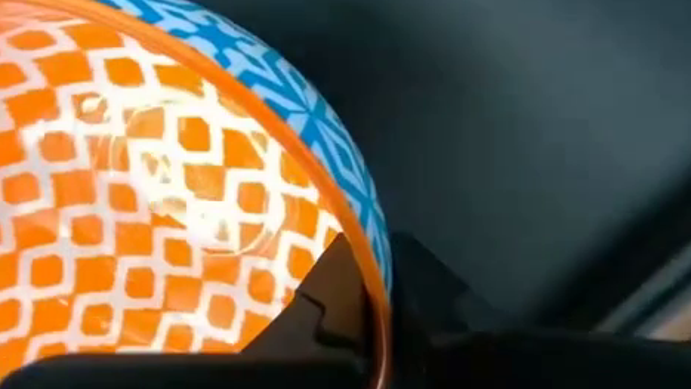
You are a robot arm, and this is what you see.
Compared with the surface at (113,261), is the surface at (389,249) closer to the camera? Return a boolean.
True
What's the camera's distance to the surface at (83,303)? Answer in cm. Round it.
14
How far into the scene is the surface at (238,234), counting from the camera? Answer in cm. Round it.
15
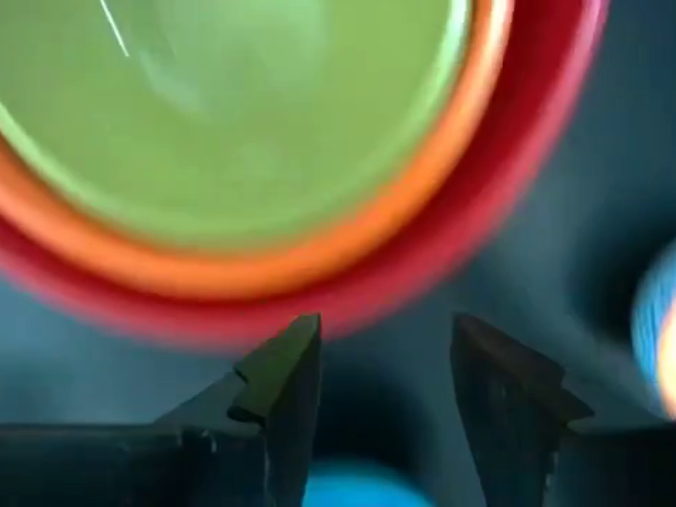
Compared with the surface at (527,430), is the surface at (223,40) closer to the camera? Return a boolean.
False
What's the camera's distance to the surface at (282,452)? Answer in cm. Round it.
6
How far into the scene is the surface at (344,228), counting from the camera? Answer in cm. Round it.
20
